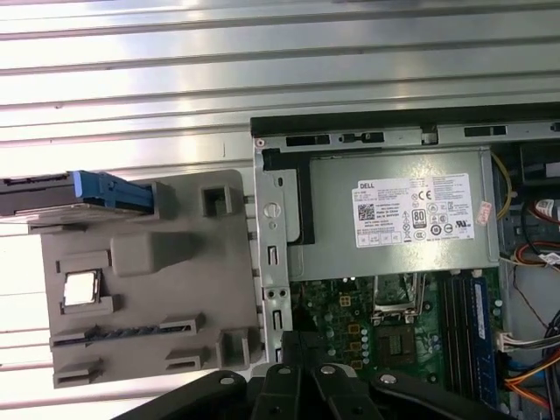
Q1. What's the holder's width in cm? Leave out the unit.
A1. 22

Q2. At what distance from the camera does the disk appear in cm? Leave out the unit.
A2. 22

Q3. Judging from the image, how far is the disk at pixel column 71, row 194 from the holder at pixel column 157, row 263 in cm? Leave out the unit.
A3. 7

